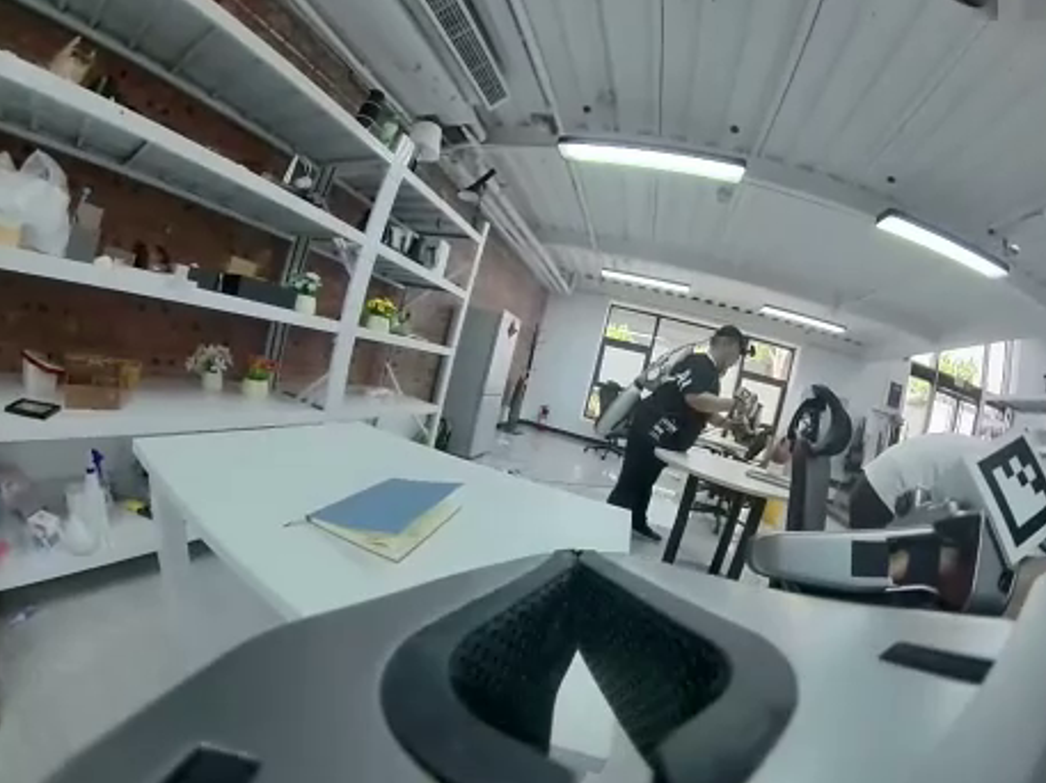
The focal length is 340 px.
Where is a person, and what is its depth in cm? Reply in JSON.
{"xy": [671, 413], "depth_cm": 203.7}
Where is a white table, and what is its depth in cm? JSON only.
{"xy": [273, 550], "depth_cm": 29.7}
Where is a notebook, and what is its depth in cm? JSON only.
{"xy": [387, 513], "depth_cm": 45.4}
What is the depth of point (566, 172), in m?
2.927
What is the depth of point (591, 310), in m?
5.395
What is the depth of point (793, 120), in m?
1.600
